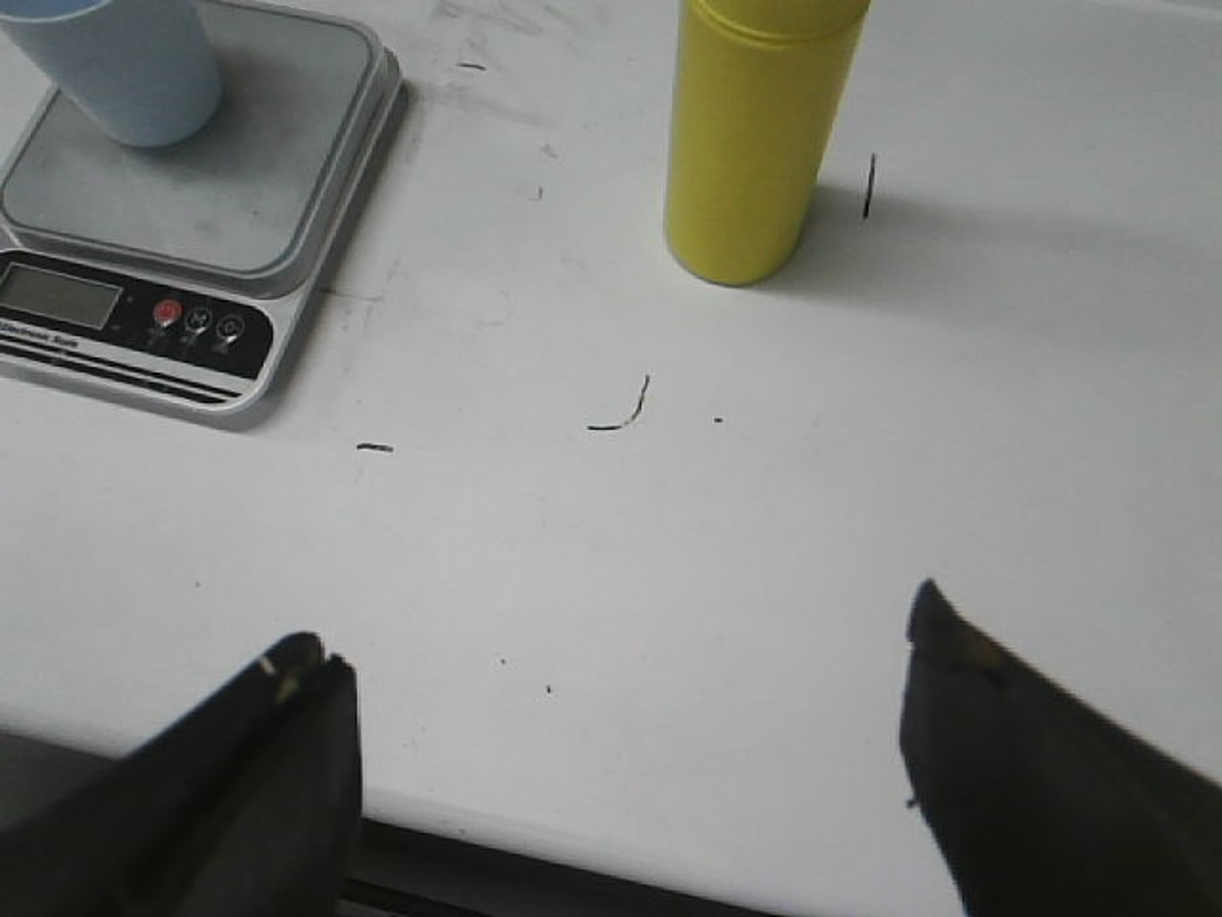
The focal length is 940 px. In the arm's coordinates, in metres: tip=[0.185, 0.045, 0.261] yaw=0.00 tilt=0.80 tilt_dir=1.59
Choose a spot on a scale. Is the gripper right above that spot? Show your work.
Scale: pixel (159, 268)
Where the gripper would land: (647, 819)
Gap right in the image ≈ -0.203 m
Gap up in the image ≈ 0.222 m
Image right, in the arm's axes = (cos(yaw), sin(yaw)) = (cos(0.00), sin(0.00)) = (1.000, 0.000)
Image up, in the arm's axes = (-sin(yaw), cos(yaw)) = (0.000, 1.000)
Move = gap right × image right + gap up × image up = -0.203 × (1.000, 0.000) + 0.222 × (0.000, 1.000) = (-0.203, 0.222) m
New position = tip + move = (0.185, 0.045) + (-0.203, 0.222) = (-0.018, 0.267) m
Length of the move = √((-0.203)² + 0.222²) = 0.301 m
Lined up (within 0.02 m)? 0.301 ≥ 0.02, so no
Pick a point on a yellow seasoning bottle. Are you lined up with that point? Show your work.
Yellow seasoning bottle: pixel (760, 71)
Where the gripper would land: (647, 819)
Gap right in the image ≈ 0.045 m
Gap up in the image ≈ 0.216 m
Image right, in the arm's axes = (cos(yaw), sin(yaw)) = (cos(0.00), sin(0.00)) = (1.000, 0.000)
Image up, in the arm's axes = (-sin(yaw), cos(yaw)) = (0.000, 1.000)
Move = gap right × image right + gap up × image up = 0.045 × (1.000, 0.000) + 0.216 × (0.000, 1.000) = (0.045, 0.216) m
New position = tip + move = (0.185, 0.045) + (0.045, 0.216) = (0.230, 0.261) m
Length of the move = √(0.045² + 0.216²) = 0.221 m
Lined up (within 0.02 m)? 0.221 ≥ 0.02, so no
